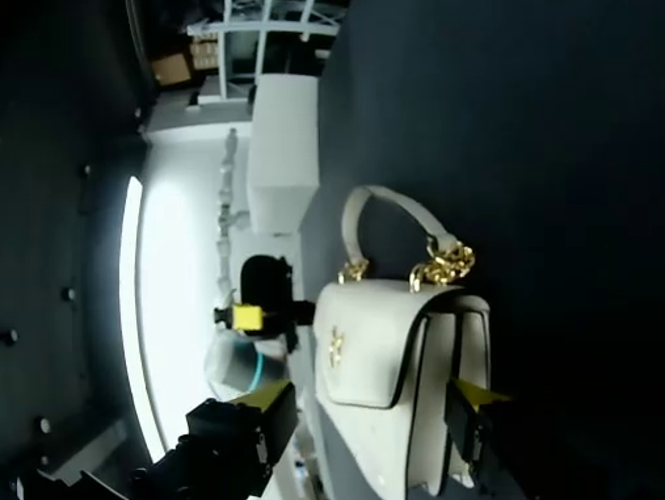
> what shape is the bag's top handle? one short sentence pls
It's a curved arch.
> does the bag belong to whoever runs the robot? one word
Unknown
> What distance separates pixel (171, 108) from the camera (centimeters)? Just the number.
291.6
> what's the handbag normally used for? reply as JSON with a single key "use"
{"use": "carrying personal items"}
